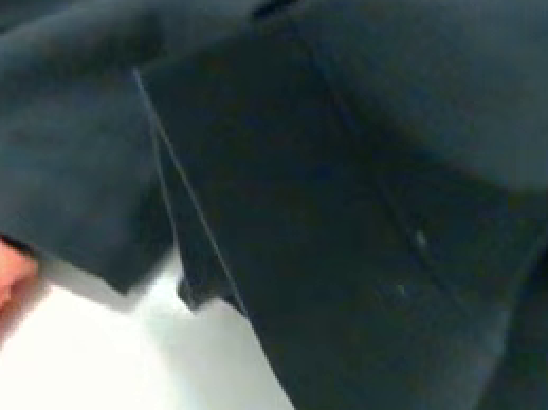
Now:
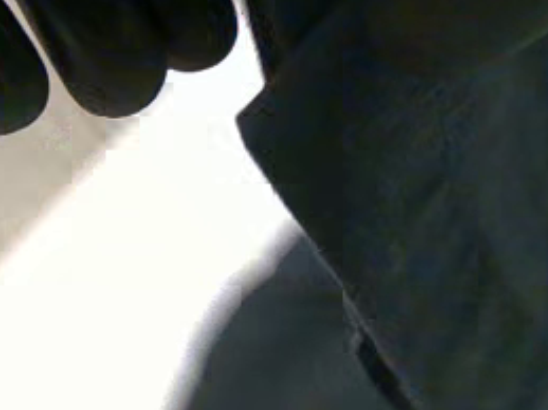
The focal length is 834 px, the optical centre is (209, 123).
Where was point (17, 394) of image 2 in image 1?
out of view
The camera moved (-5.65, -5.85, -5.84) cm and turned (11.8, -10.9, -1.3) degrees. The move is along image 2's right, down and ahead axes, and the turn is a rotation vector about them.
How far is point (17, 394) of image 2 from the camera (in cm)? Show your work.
Same point in image 1: out of view, so can't triangulate
Depth by eye ≈ 57.1 cm
